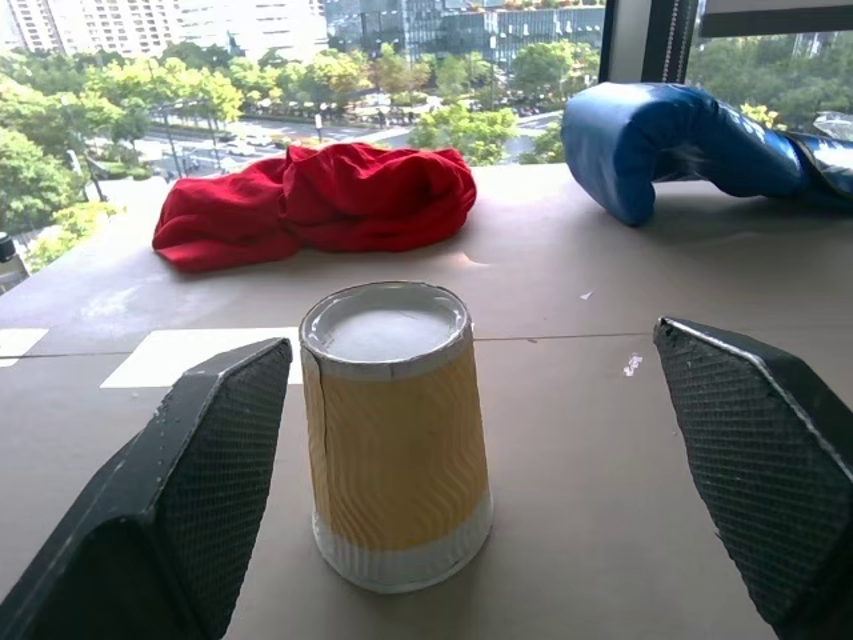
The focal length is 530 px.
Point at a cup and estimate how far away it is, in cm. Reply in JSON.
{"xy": [396, 432], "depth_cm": 14.9}
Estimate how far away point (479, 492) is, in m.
0.176
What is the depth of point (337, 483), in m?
0.161
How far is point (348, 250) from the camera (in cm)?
44.2
